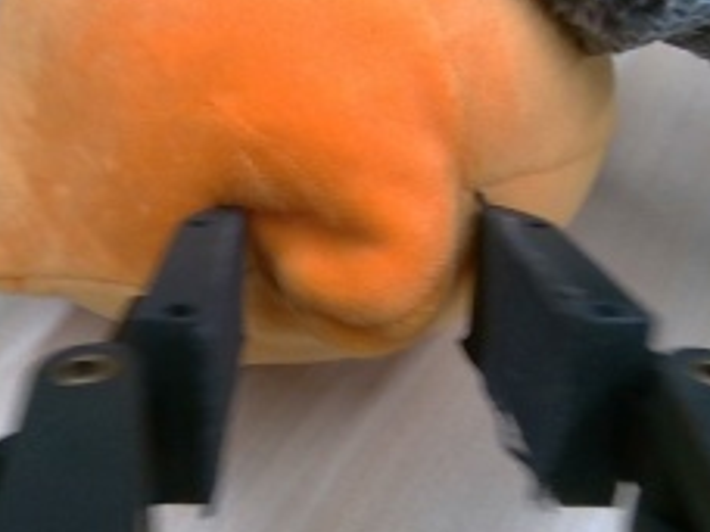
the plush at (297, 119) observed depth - 0.095 meters.
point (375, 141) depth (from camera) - 0.097 meters.
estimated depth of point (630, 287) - 0.196 meters.
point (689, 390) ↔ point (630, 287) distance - 0.134 meters.
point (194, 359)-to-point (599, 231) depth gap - 0.133 meters.
